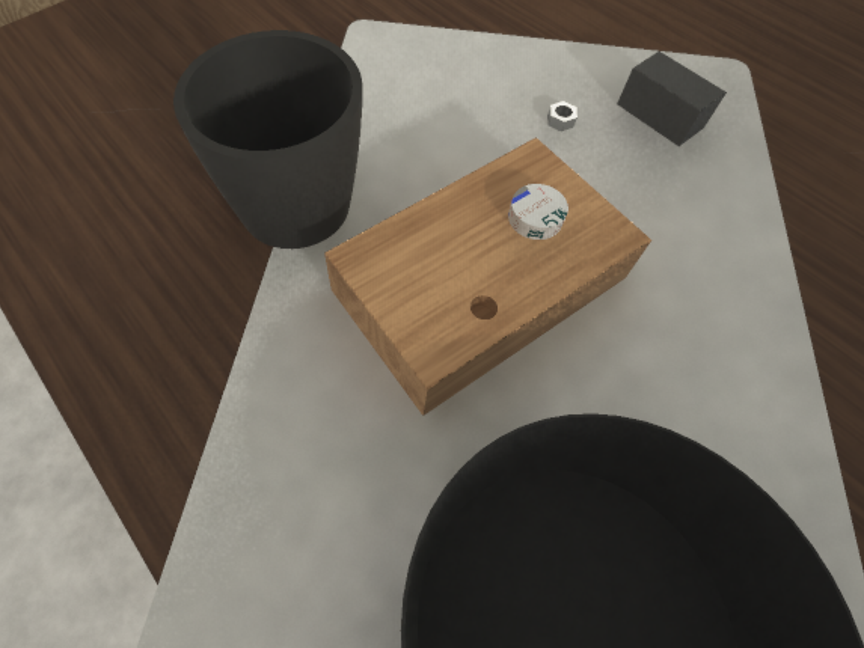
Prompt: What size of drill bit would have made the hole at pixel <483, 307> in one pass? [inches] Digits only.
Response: 0.5

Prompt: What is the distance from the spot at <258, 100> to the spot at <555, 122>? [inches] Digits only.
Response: 7.2

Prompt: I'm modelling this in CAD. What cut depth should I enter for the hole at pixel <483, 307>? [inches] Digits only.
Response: 0.4

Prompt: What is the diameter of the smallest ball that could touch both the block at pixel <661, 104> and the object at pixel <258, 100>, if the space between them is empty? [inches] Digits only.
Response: 7.1

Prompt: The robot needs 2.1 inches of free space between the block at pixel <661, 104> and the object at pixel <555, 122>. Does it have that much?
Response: No.

